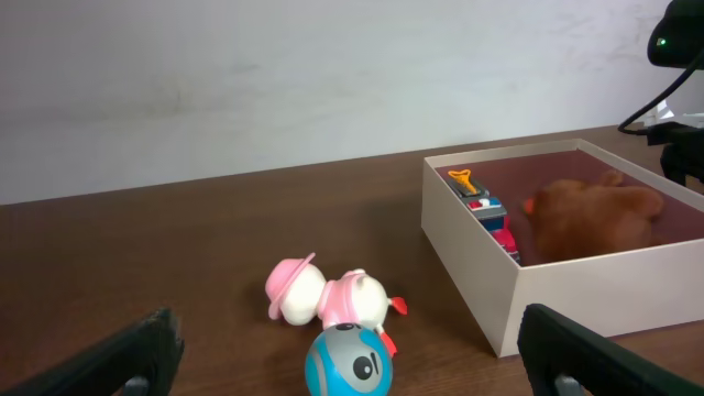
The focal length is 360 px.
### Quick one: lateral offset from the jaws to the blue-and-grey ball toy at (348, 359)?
Left: 0.3cm.

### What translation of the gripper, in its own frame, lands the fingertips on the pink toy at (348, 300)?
Left: 0.4cm, down: 12.6cm, forward: 14.9cm.

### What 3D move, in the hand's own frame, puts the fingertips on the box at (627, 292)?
Right: 19.9cm, down: 10.1cm, forward: 13.0cm.

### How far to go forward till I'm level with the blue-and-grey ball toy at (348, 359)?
8.3cm.

